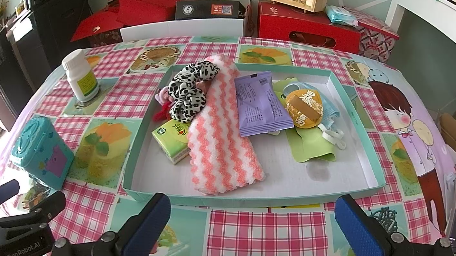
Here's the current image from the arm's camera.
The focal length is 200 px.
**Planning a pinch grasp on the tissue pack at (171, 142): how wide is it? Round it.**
4 centimeters

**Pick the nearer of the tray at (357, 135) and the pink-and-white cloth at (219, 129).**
the pink-and-white cloth

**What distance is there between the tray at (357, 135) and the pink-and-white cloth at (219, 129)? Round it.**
19 centimeters

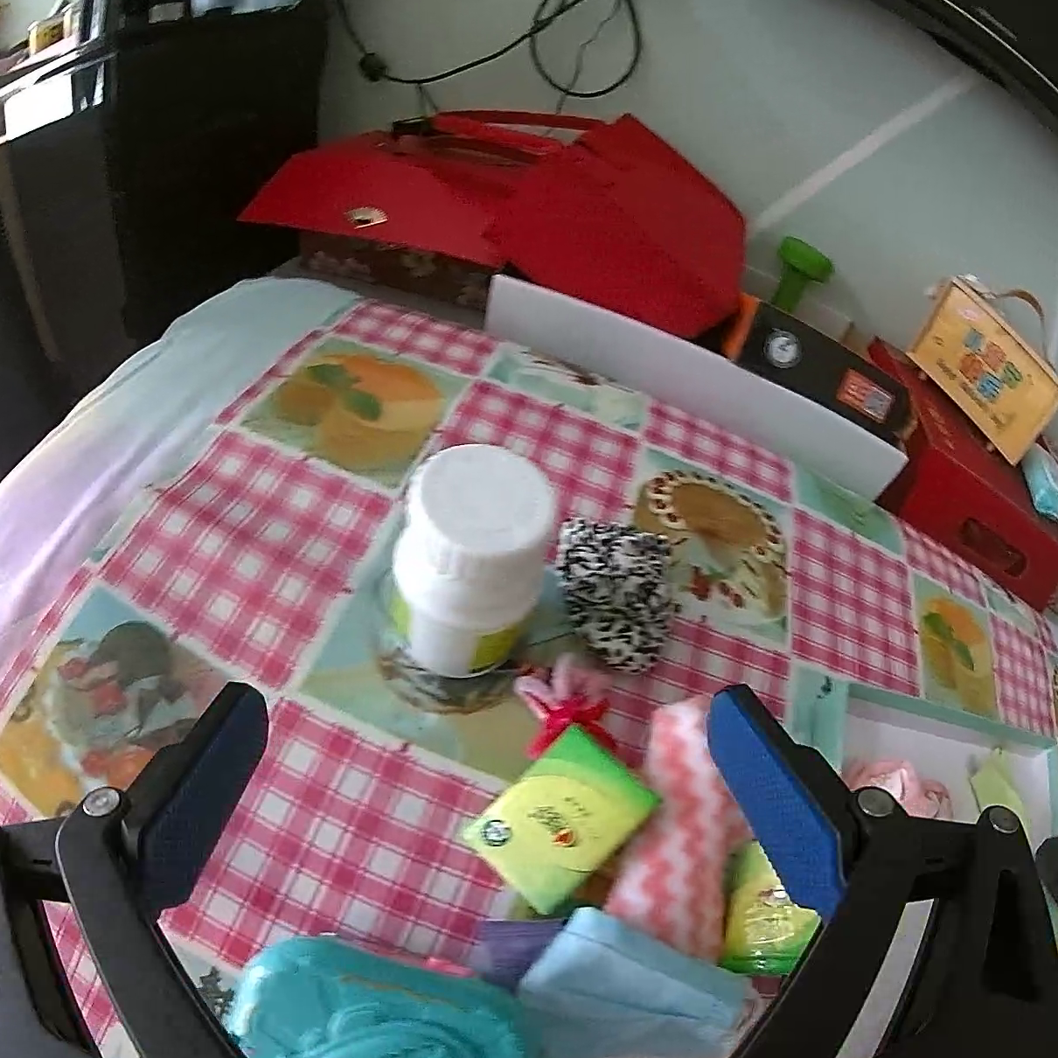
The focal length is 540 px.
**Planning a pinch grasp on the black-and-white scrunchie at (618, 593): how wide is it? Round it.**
5 centimeters

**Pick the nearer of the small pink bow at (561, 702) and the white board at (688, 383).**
the small pink bow

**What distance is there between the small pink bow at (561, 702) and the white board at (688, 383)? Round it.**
31 centimeters

